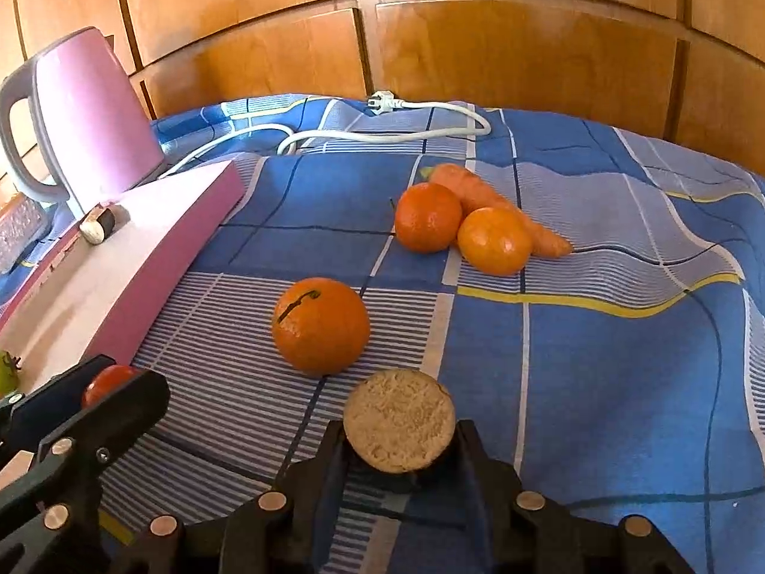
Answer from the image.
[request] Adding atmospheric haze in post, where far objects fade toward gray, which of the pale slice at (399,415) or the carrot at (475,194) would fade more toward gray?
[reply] the carrot
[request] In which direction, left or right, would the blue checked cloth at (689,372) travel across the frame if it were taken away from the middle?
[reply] right
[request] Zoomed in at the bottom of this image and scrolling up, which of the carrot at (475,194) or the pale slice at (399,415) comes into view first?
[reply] the pale slice
